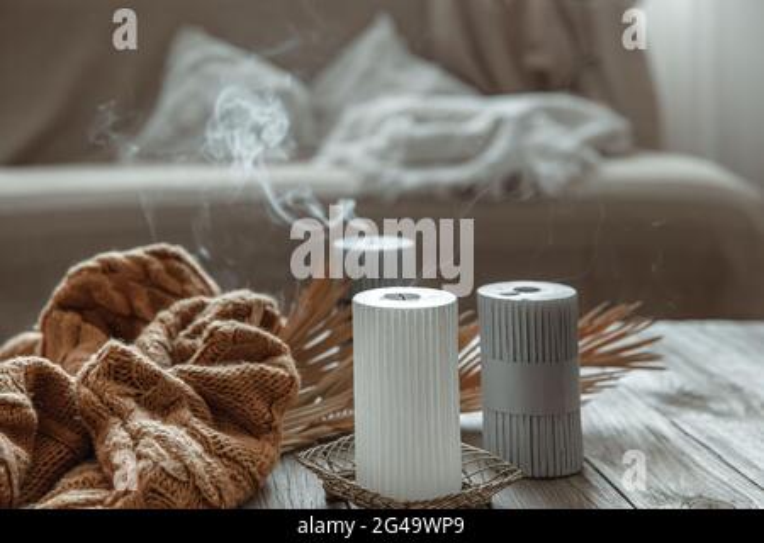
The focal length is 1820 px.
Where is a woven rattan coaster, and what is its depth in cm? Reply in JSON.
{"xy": [350, 491], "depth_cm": 114.9}
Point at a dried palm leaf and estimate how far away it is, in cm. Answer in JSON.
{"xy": [335, 357], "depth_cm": 136.2}
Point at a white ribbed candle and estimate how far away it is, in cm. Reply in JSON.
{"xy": [406, 392], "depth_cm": 113.3}
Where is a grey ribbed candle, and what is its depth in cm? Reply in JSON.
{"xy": [532, 375], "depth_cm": 121.3}
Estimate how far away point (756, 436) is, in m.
1.294
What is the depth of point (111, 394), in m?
1.135
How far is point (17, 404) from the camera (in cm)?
111.6
